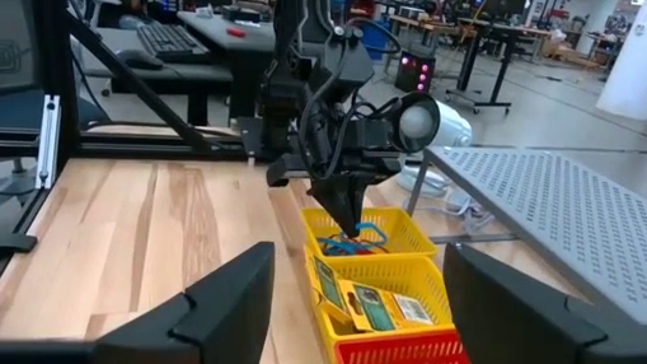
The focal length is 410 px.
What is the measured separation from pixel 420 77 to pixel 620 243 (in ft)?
16.528

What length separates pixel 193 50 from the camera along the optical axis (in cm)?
116.5

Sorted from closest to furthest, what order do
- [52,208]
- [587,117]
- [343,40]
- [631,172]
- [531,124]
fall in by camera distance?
[343,40], [52,208], [631,172], [531,124], [587,117]

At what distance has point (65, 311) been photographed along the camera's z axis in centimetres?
40.6

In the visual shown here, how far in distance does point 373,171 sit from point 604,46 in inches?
258.52

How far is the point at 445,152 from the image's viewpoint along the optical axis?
547 millimetres

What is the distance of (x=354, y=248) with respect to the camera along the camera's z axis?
532mm

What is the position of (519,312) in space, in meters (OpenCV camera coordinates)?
(0.034, 0.023, 0.071)

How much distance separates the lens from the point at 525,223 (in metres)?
0.393

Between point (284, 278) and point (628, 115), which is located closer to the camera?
point (284, 278)

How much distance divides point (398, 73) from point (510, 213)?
5297 millimetres

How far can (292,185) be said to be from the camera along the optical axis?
0.735 meters

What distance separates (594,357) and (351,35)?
0.468 m

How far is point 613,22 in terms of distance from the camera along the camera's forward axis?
5.435 metres

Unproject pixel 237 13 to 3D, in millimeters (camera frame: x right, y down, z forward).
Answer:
(-316, -615, 1512)

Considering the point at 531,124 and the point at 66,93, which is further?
the point at 531,124

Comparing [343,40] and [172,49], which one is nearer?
[343,40]

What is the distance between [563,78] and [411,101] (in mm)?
6398

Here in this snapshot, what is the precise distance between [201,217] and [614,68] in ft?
20.290

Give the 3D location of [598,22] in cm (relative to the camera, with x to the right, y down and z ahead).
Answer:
(361.4, -209.9, 545.2)

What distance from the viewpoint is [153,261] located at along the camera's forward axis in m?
0.494

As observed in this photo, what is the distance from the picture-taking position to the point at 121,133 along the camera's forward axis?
2.614 feet

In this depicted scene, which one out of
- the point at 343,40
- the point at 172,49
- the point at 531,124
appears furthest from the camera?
the point at 531,124
